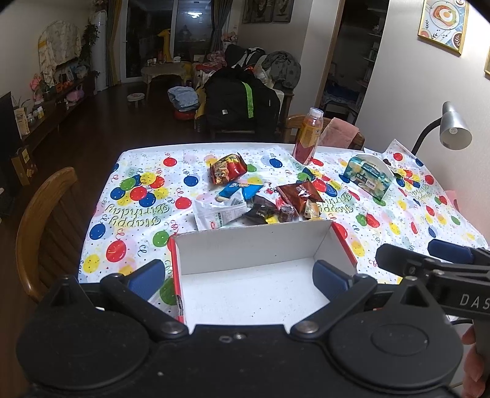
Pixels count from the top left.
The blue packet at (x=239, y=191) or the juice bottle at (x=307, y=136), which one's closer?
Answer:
The blue packet, it seems.
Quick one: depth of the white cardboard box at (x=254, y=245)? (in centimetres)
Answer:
It's roughly 38.2 cm from the lens.
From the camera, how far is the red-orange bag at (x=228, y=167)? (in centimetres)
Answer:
It's 56.5 cm away.
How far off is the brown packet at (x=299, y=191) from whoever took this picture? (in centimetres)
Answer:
53.4 cm, roughly.
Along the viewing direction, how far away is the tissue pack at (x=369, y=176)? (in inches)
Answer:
The depth is 25.1 in.
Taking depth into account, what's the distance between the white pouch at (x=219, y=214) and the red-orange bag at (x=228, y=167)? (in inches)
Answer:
Approximately 5.6 in.
